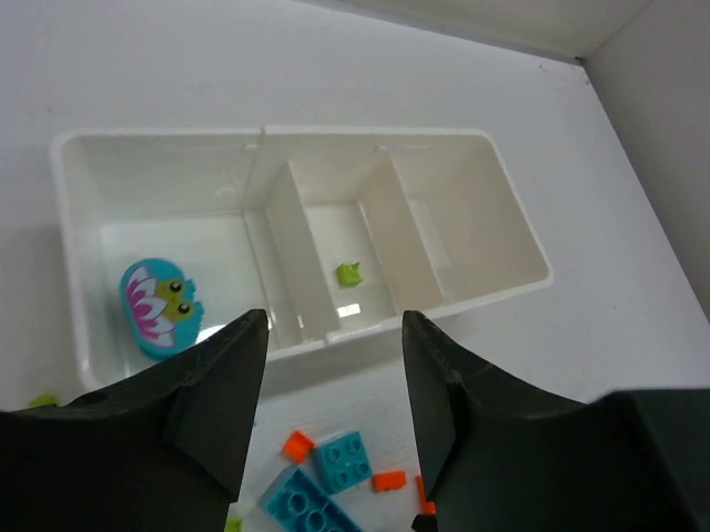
- Is the orange lego at column 296, row 448 within 30 centimetres of the gripper's fingertips, taking the shortest straight path? Write 1 for yes and 0 for no.
= 1
- Would a straight-line move of 10 centimetres from the gripper's fingertips be enough to reach the blue square brick at column 344, row 468? Write 1 for yes and 0 for no.
= 0
